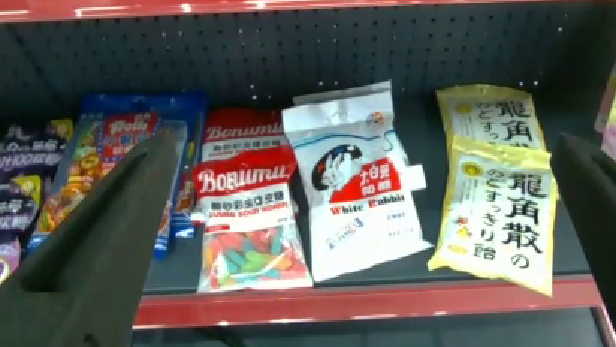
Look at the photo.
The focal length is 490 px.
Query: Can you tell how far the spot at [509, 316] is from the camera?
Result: about 896mm
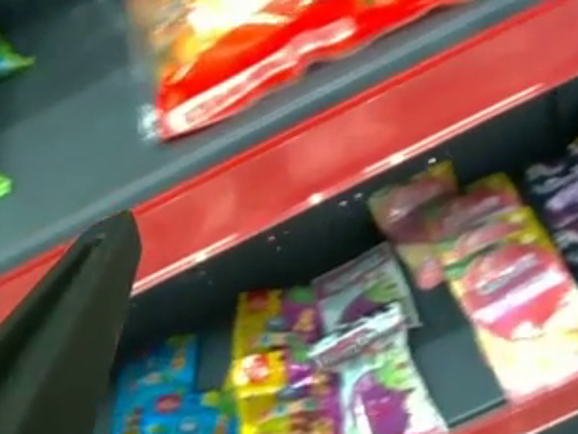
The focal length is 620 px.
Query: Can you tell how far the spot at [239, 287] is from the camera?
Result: about 784mm
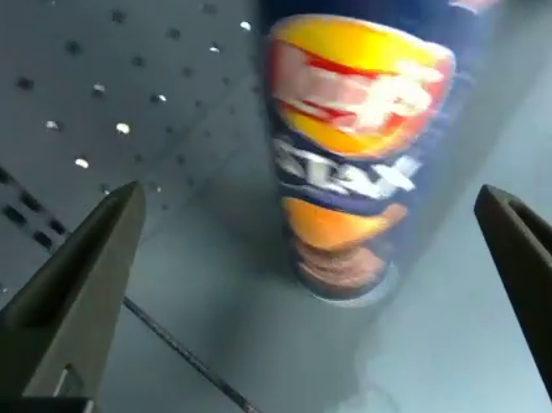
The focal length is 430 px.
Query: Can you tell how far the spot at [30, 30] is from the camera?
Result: about 167mm
